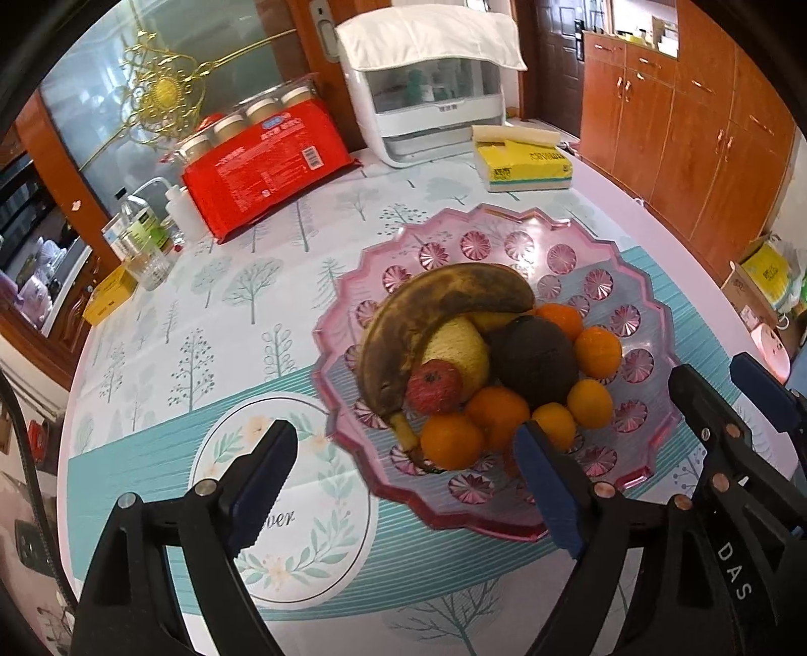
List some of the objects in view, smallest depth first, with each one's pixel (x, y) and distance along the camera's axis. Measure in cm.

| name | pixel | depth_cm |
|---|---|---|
| orange fruit | [452, 441] | 16.7 |
| orange fruit | [558, 423] | 17.4 |
| orange fruit | [589, 402] | 17.4 |
| dark avocado | [531, 356] | 18.4 |
| orange fruit | [498, 412] | 18.6 |
| orange fruit | [598, 352] | 19.0 |
| orange fruit | [565, 317] | 22.0 |
| pink glass fruit bowl | [561, 261] | 25.6 |
| yellow tissue pack | [508, 165] | 36.1 |
| white plastic storage box | [407, 115] | 38.9 |
| red plastic package | [232, 185] | 41.4 |

